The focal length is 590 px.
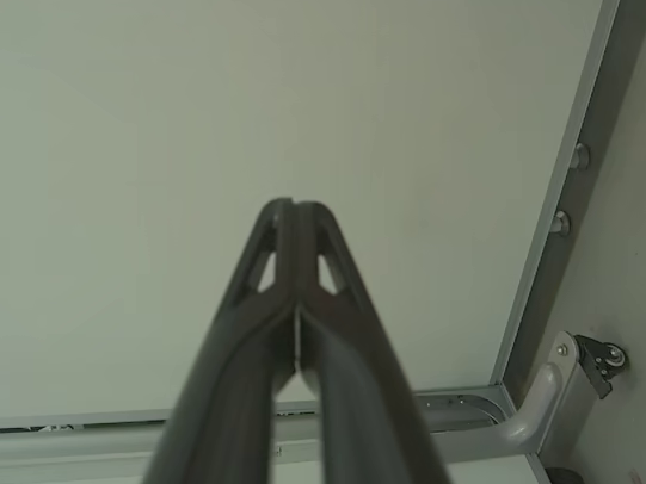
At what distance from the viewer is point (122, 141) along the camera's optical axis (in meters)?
0.64

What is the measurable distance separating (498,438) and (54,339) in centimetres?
62.3

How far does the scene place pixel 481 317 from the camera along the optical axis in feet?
2.94

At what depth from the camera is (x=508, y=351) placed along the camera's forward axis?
0.95m

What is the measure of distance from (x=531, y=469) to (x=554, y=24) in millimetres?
585

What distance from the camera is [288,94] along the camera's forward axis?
0.64 metres

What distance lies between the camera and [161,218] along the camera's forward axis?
0.71 metres

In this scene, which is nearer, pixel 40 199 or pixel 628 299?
pixel 40 199

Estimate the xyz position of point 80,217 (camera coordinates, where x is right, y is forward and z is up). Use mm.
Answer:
(-293, 690, 28)

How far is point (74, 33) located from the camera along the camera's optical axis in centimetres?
56.3

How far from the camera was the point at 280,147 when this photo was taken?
0.68 meters

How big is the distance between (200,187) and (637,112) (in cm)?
53.0

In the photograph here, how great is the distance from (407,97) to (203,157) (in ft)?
0.81

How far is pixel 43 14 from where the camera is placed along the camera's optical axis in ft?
1.80

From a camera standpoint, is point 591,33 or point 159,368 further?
point 159,368

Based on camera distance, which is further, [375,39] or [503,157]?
[503,157]

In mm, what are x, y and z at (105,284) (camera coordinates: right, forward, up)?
(-283, 754, -56)

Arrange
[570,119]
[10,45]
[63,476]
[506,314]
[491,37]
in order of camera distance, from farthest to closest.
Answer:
[506,314], [63,476], [570,119], [491,37], [10,45]

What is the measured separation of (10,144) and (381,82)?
424mm

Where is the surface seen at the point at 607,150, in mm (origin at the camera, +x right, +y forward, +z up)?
(367, 774, 119)

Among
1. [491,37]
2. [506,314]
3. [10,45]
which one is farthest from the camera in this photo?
[506,314]

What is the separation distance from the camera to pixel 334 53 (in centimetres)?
62.1

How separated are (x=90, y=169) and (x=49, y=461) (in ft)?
1.39
